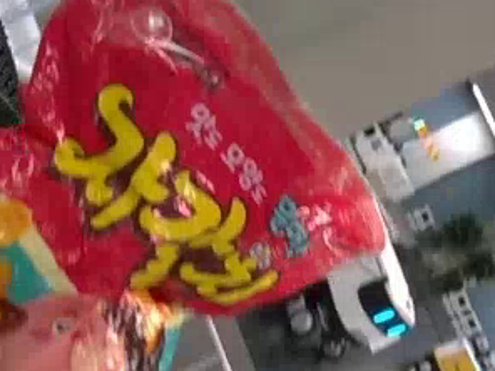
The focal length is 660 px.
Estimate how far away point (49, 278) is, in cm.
24.0
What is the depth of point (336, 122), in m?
1.93
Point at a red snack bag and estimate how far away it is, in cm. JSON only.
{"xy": [173, 171], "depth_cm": 24.3}
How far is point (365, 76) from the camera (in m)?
1.69
